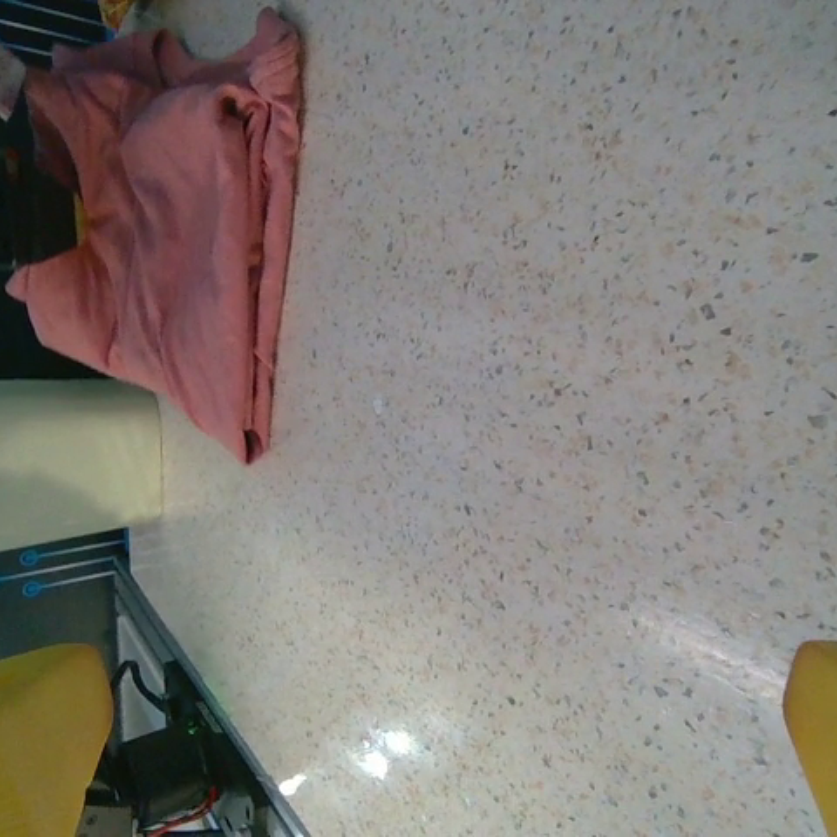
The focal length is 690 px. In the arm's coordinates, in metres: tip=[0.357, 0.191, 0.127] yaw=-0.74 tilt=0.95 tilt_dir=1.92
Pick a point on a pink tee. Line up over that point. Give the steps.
Pink tee: at (173, 244)
Going straight down, the gripper lands at: (815, 542)
Offset right in the image ≈ -0.374 m
Offset up in the image ≈ 0.127 m
Image right, in the arm's axes = (cos(yaw), sin(yaw)) = (cos(-0.74), sin(-0.74)) = (0.738, -0.674)
Image up, in the arm's axes = (-sin(yaw), cos(yaw)) = (0.674, 0.738)
Move = offset right * image right + offset up * image up = -0.374 * (0.738, -0.674) + 0.127 * (0.674, 0.738) = (-0.190, 0.346) m
Goal = tip + move = (0.357, 0.191) + (-0.190, 0.346) = (0.167, 0.537) m
Length of the move = sqrt((-0.190)^2 + 0.346^2) = 0.395 m
Lined up to begin with (within 0.02 m)? 0.395 >= 0.02, so no
